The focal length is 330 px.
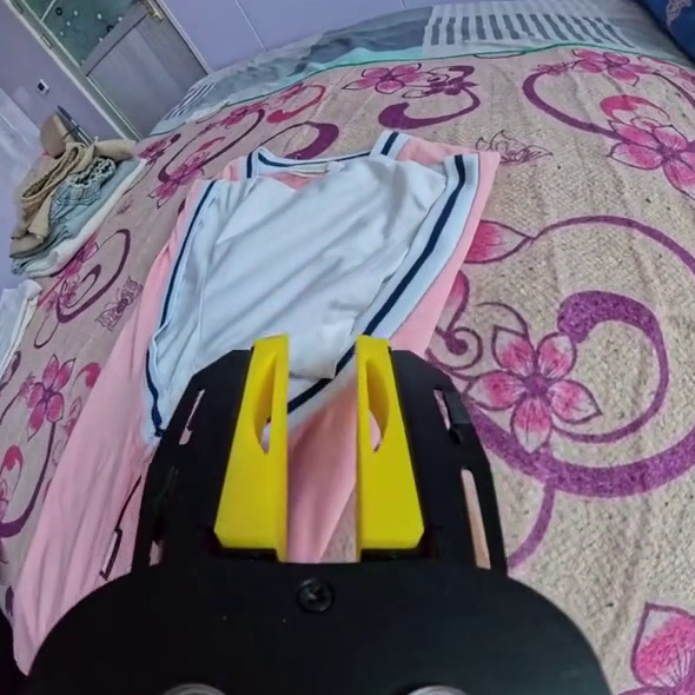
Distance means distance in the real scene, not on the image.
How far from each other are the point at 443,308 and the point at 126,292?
416 mm

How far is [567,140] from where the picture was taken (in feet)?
0.821

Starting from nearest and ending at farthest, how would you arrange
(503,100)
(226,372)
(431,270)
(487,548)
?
(487,548) → (226,372) → (431,270) → (503,100)

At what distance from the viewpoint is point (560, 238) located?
0.681 feet

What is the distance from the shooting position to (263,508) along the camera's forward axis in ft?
0.208

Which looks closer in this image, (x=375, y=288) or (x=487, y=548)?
(x=487, y=548)

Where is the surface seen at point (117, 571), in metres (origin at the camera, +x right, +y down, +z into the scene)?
(-0.183, 0.185, 0.192)

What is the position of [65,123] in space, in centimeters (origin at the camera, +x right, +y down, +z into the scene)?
(-178.9, -145.5, 133.7)

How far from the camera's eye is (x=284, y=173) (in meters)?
0.346

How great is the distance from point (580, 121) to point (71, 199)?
0.859 metres

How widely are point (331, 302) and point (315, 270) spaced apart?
3.3 cm

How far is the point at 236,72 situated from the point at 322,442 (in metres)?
1.304

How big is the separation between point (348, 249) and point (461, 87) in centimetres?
33.9

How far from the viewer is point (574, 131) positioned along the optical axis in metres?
0.254

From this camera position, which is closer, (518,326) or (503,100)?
(518,326)

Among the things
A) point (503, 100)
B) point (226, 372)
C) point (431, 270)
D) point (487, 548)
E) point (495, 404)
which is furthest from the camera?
point (503, 100)

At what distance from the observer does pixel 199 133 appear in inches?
24.53

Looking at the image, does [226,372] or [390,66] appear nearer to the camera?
[226,372]

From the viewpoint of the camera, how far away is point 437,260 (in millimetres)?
217

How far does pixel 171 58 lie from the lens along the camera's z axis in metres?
1.017

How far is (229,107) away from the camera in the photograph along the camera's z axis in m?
0.659

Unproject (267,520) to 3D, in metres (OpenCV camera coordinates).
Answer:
(-0.016, 0.035, 0.061)

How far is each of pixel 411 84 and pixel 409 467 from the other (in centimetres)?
54.8
